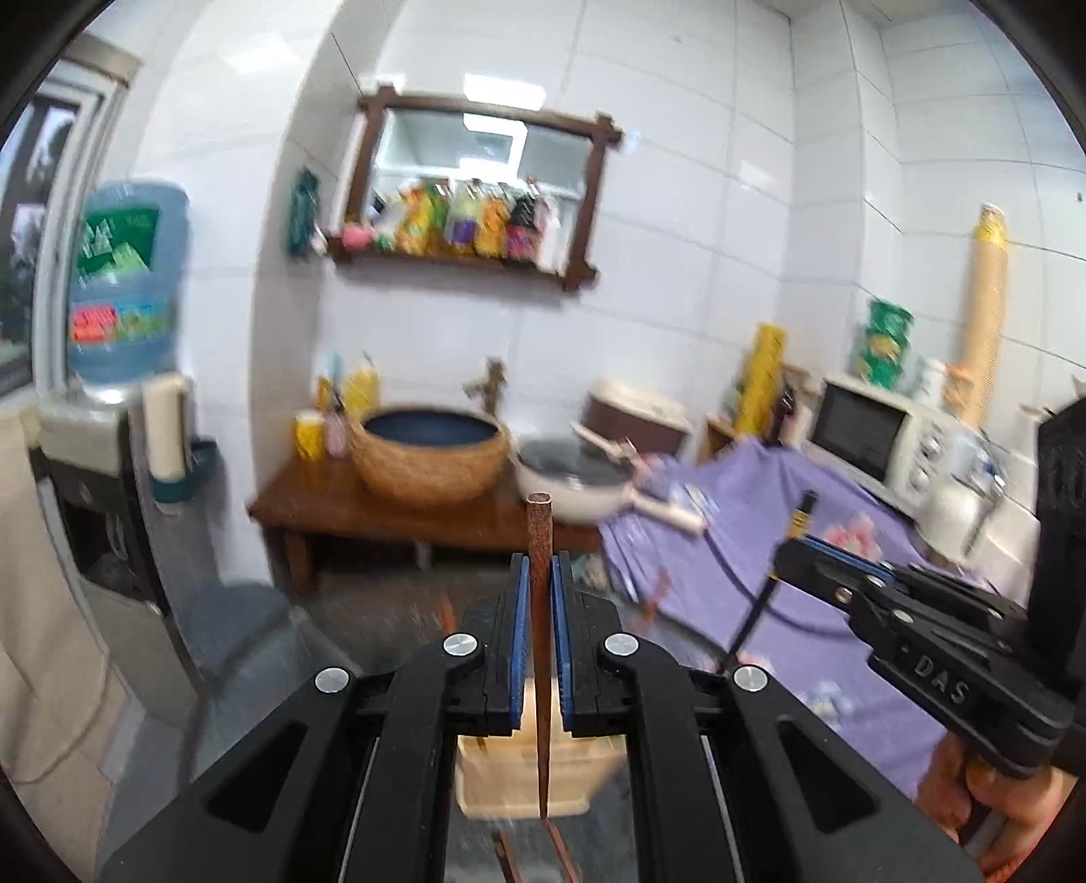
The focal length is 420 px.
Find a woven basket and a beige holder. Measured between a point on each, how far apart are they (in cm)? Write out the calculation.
Woven basket: pixel (416, 476), depth ~ 81.0 cm
Beige holder: pixel (495, 771), depth ~ 25.6 cm
Gap in the image plane ~ 29.8 cm
Depth gap = 81.0 - 25.6 = 55.4 cm
Straight-line distance = sqrt(gap in the image plane**2 + depth gap**2) = sqrt(29.8**2 + 55.4**2) = 62.9 cm
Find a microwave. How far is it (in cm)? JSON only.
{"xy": [895, 445], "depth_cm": 71.0}
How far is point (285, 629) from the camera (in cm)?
47.1
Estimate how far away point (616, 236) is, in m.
1.108
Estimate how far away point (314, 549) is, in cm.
86.3
